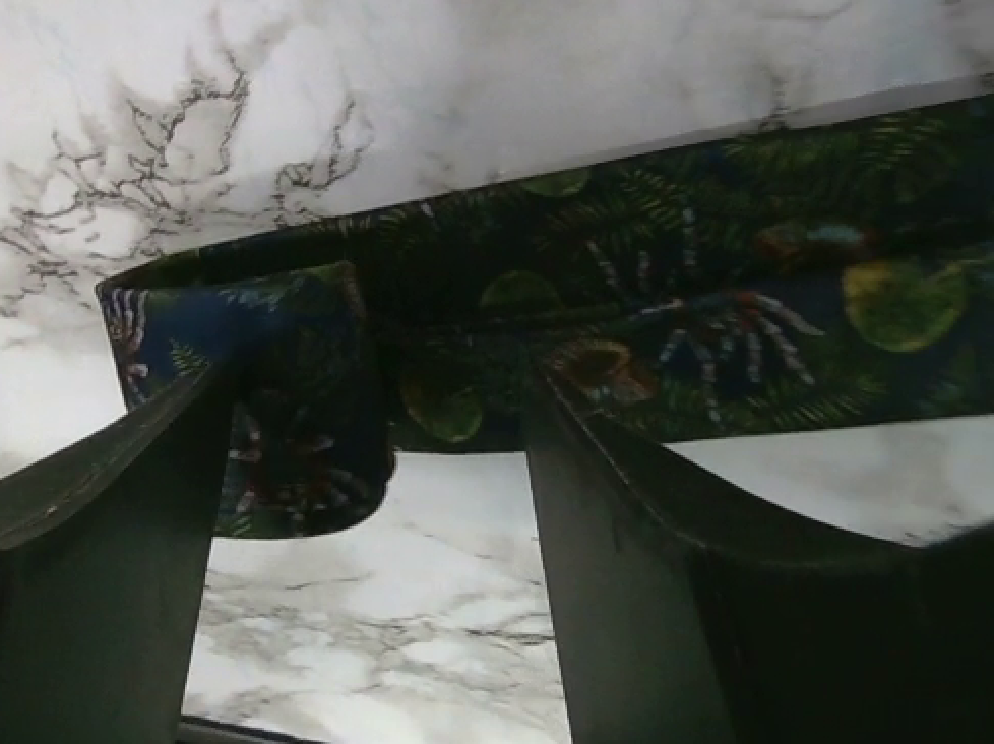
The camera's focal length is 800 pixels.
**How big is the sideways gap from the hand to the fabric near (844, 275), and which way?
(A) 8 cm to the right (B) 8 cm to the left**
A

